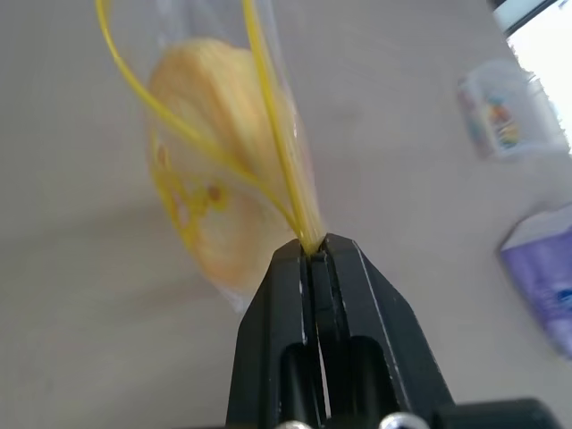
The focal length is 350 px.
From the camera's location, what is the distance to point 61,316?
0.15 metres

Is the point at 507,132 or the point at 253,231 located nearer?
the point at 253,231

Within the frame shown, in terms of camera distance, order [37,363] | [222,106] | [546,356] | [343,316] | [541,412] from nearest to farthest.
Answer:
[541,412], [343,316], [222,106], [37,363], [546,356]

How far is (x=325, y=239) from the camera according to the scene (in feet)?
0.29

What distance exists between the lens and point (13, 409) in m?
0.13

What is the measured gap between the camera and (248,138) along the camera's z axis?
3.64 inches

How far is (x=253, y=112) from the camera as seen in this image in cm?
9.4

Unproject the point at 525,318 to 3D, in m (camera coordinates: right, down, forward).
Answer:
(0.208, 0.090, 0.301)

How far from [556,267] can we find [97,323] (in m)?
0.32

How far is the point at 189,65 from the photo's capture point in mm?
96

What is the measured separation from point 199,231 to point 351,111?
0.18 meters

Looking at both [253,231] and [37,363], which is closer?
[253,231]

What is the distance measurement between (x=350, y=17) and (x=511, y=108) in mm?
202

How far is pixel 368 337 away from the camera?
6.2 cm

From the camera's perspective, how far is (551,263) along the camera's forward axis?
10.81 inches

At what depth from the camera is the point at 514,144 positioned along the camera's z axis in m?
0.35

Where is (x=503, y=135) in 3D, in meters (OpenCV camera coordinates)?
(0.220, -0.080, 0.352)

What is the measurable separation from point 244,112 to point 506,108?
37.9 cm

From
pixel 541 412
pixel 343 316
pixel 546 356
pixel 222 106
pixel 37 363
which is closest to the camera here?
pixel 541 412

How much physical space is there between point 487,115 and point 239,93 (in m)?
0.34

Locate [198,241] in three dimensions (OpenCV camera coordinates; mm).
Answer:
(-36, 11, 145)

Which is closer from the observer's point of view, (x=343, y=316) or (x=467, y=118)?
(x=343, y=316)

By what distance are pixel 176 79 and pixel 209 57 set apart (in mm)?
15
